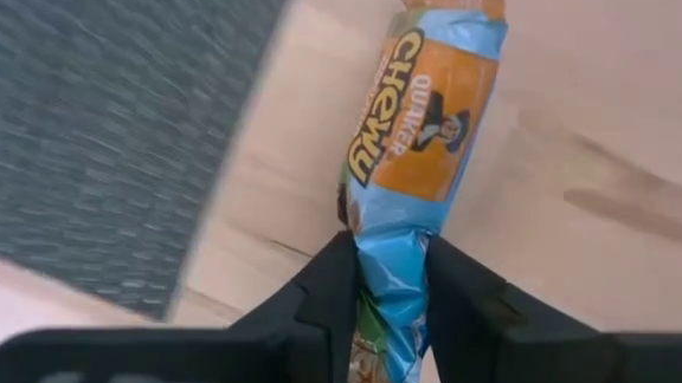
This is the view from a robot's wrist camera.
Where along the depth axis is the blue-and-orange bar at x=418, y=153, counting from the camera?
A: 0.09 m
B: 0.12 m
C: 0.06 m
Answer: A
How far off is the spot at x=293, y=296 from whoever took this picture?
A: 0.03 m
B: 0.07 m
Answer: B
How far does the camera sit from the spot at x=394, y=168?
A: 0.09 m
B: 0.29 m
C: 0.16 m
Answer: A
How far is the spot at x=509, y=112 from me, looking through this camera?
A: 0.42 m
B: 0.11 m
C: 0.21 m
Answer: B
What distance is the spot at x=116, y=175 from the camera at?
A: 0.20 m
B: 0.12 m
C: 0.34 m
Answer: B
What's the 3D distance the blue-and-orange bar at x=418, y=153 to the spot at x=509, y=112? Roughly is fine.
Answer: 0.04 m.
